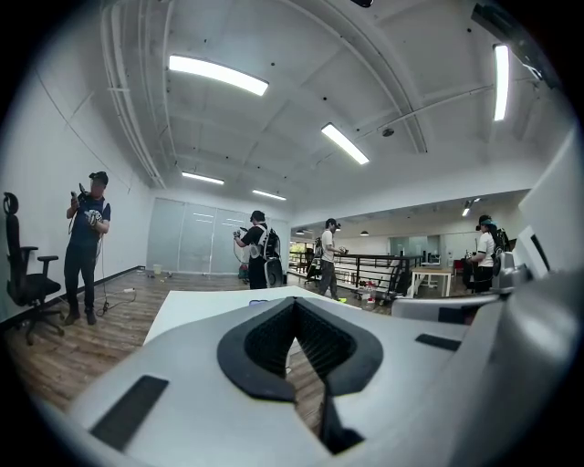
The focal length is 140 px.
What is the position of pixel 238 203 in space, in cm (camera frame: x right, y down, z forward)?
(-203.1, -108.6, 497.5)

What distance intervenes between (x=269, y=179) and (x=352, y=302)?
4407mm

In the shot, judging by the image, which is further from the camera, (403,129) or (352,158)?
(352,158)

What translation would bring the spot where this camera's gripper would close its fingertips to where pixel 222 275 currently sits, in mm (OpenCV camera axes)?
(-2350, 1407, 4105)

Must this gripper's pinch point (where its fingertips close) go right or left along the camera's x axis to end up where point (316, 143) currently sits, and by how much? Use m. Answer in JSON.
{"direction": "right", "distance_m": 0.593}

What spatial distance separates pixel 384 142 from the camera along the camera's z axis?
8.160 ft

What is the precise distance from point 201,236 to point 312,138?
4436 mm

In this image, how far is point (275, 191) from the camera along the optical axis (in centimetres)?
564.2

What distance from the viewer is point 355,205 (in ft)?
12.266

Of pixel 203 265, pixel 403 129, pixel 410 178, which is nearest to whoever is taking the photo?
pixel 403 129

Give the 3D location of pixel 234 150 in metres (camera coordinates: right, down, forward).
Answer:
(-1.656, -2.353, 3.419)

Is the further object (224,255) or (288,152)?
(224,255)

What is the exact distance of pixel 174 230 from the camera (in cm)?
365.5

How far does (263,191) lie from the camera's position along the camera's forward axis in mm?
4226

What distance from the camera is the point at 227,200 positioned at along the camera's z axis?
4747 millimetres

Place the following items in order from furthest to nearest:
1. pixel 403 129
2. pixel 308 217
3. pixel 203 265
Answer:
pixel 308 217 > pixel 203 265 > pixel 403 129

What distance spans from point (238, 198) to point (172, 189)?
2396mm

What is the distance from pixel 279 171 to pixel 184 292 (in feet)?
14.971

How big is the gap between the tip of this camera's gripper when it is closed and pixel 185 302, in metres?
0.729

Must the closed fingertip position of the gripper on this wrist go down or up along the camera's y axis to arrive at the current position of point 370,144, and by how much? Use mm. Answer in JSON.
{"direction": "up", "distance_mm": 2118}

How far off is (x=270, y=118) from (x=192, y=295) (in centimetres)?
327.8

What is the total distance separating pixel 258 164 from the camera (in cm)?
414.8

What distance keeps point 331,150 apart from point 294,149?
99.5 cm

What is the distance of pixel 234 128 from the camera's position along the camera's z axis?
8.408ft

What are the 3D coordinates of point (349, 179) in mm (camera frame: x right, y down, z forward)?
(1797, -1661, 3955)

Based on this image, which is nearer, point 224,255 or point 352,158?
point 352,158

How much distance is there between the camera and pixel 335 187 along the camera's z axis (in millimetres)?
4414
